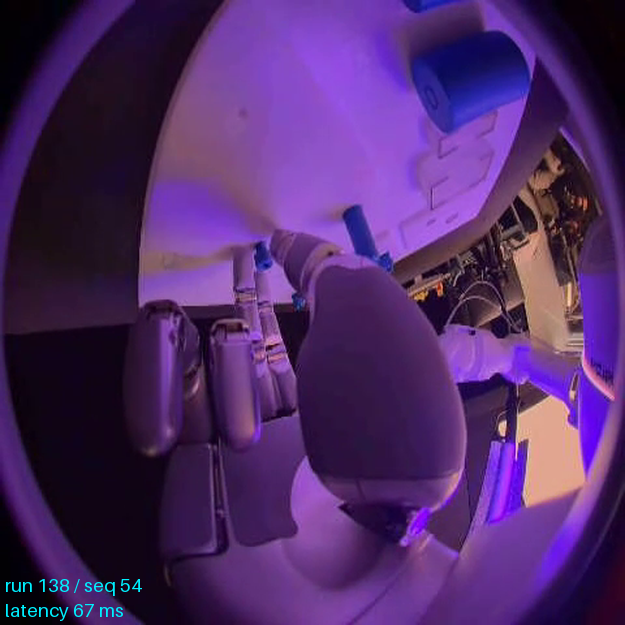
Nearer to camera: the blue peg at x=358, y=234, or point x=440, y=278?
blue peg at x=358, y=234
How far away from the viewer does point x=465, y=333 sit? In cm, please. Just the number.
29.6
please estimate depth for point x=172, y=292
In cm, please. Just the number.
14.9
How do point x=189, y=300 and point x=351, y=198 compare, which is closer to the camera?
point x=351, y=198
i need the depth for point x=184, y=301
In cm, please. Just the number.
17.7
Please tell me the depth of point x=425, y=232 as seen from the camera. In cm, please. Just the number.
22.5
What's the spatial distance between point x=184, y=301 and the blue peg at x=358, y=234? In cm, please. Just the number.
19.6
